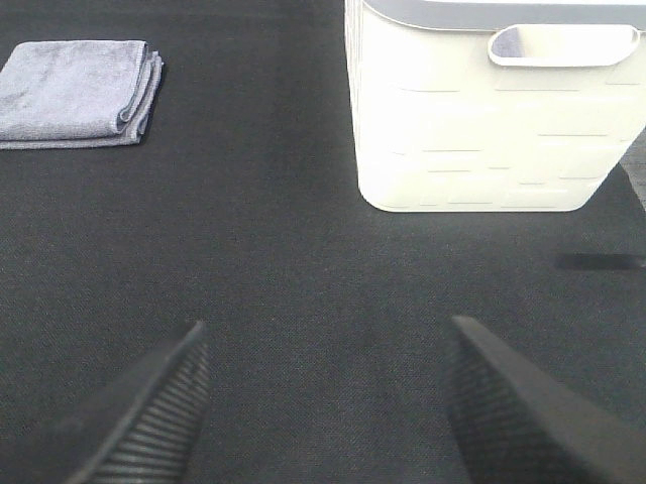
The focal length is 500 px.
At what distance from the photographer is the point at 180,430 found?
9.8cm

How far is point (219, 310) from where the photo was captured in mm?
393

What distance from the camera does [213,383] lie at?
1.169 feet

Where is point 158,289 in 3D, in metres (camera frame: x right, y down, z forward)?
(-0.130, 0.052, 0.402)

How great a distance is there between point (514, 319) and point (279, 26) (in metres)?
0.452

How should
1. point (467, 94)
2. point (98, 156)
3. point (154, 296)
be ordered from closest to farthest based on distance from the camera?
1. point (467, 94)
2. point (154, 296)
3. point (98, 156)

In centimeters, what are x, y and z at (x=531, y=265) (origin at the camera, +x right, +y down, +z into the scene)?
(17.4, 3.4, 42.4)

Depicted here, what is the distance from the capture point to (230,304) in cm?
39.6

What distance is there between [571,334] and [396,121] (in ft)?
0.685

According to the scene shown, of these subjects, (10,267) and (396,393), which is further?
(10,267)

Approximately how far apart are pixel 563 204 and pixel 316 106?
0.264 metres

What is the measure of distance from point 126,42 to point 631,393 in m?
0.589

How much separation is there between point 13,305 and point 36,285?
0.021m

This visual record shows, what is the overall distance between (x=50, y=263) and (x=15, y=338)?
0.066 meters

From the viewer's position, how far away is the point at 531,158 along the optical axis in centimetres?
39.5

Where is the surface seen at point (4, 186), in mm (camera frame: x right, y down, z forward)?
(-291, -35, 466)

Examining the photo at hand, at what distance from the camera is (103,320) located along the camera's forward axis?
0.385 m

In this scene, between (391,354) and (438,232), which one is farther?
(438,232)

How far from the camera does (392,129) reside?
371 millimetres

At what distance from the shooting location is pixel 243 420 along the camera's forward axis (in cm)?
34.2

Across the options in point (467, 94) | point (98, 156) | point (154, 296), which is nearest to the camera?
point (467, 94)

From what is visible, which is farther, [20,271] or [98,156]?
[98,156]

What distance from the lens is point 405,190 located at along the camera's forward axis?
0.425 metres
